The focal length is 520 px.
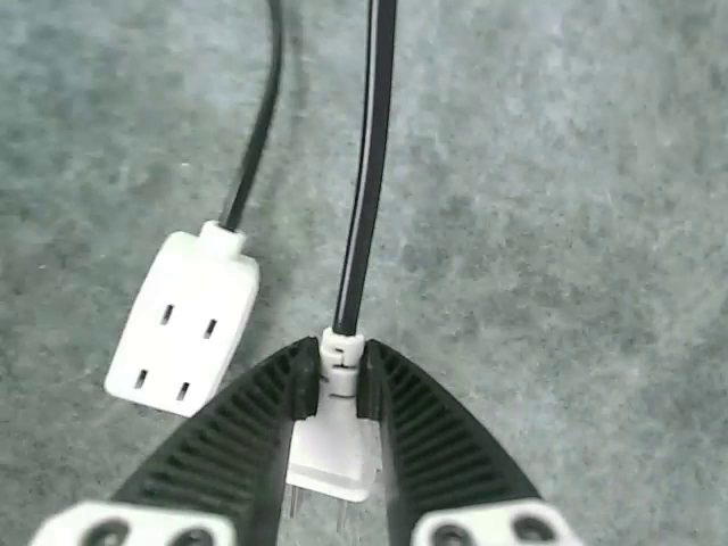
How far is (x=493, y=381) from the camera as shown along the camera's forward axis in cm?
18.3

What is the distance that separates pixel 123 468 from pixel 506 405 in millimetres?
140

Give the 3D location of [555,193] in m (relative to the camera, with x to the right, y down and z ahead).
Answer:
(0.066, -0.025, 0.173)

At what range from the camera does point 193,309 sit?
5.92 inches

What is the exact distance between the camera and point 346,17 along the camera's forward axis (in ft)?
0.545

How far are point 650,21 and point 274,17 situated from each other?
0.120 meters

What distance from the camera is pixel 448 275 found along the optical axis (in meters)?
0.177

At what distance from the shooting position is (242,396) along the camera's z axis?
0.106 metres

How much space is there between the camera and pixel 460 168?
0.565 ft

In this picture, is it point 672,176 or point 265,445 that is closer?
point 265,445

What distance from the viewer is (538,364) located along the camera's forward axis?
182 mm

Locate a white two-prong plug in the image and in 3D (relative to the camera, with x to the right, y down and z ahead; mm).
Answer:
(333, 444), at (-7, 48, 140)

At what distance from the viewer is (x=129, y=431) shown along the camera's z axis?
18.5 cm

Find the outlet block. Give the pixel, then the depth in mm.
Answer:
(182, 325), 151 mm

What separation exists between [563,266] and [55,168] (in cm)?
17.4

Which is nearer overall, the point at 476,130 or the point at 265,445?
the point at 265,445

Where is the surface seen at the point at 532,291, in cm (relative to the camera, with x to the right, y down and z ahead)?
(6.0, 0.8, 17.8)

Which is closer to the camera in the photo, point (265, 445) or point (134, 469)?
point (265, 445)

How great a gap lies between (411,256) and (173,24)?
0.108 m
